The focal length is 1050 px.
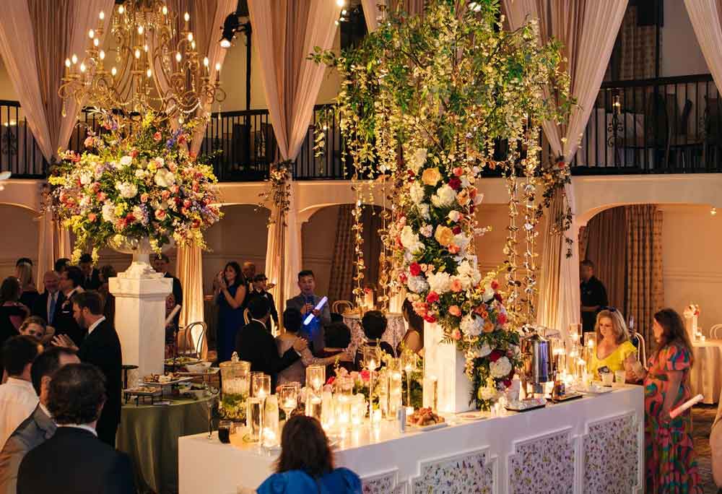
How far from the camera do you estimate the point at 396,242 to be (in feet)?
19.1

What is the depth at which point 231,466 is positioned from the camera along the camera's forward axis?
4938 mm

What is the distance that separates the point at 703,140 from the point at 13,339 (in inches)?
320

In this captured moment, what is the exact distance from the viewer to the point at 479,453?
5.65 meters

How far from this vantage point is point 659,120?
12.1 meters

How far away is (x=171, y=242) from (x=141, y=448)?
1.52 meters

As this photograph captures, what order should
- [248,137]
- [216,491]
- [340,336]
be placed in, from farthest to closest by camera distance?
[248,137] → [340,336] → [216,491]

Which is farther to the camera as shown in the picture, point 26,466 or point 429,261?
point 429,261

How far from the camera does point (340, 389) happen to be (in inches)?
209

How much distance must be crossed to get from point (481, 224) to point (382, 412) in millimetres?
9357

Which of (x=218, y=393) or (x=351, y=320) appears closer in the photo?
(x=218, y=393)

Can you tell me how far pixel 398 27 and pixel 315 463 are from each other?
2.82 meters

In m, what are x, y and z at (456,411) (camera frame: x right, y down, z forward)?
(0.53, 0.92, 5.84)

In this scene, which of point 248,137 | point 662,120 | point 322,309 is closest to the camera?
point 322,309

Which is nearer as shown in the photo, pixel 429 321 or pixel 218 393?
pixel 429 321

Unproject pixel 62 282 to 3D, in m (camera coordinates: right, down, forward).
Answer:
(-2.50, 0.30, 8.77)

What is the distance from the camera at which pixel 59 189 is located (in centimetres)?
747

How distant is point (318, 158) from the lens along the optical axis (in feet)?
47.9

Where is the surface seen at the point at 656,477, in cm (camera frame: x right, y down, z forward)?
(201, 157, 712)

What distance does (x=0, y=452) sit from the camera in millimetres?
4391

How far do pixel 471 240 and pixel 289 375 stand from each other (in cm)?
193

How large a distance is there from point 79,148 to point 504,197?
7.03 meters

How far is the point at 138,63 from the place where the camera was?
7402 millimetres
